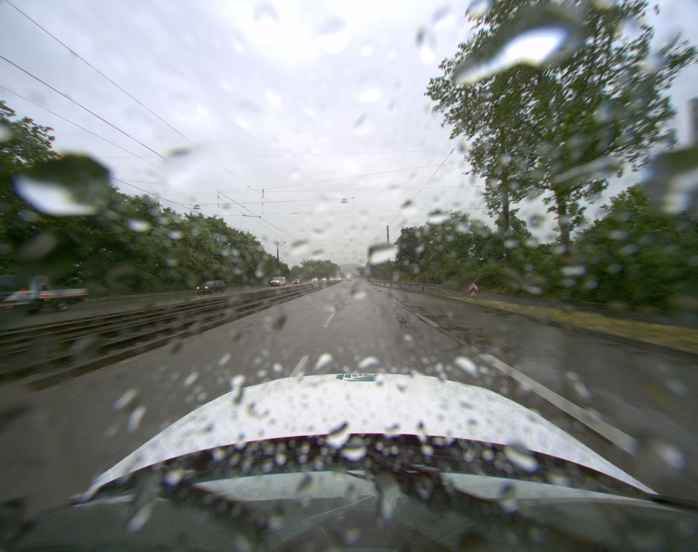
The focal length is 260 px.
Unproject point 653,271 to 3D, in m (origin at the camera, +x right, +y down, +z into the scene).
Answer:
(11.77, -0.11, 10.27)

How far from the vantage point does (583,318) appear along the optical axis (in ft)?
27.0

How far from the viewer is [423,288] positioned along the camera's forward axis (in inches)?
972

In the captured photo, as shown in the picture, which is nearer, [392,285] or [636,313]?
[636,313]

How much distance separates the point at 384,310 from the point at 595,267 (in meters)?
9.92

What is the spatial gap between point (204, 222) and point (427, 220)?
1672 inches

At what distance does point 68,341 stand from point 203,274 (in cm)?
3755

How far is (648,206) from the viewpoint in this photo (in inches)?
220

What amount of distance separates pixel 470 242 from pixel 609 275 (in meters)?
18.8

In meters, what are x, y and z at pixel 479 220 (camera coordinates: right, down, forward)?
(14.40, -6.06, 29.88)

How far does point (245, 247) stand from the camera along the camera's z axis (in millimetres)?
53978

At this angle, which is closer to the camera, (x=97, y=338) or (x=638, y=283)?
(x=97, y=338)

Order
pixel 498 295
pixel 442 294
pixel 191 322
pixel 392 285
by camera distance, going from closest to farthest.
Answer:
pixel 191 322 → pixel 498 295 → pixel 442 294 → pixel 392 285

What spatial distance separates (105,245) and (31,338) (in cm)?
3016

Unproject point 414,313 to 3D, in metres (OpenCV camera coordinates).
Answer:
(2.51, 1.60, 10.83)

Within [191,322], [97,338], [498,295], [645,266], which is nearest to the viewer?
[97,338]

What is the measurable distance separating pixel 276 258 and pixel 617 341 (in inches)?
3088

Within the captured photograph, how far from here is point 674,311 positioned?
9.21 meters

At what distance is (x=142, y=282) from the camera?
30794mm

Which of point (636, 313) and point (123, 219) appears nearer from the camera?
point (636, 313)

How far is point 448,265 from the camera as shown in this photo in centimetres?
2822

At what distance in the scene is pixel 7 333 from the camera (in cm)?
804

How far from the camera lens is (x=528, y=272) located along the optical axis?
17069 mm
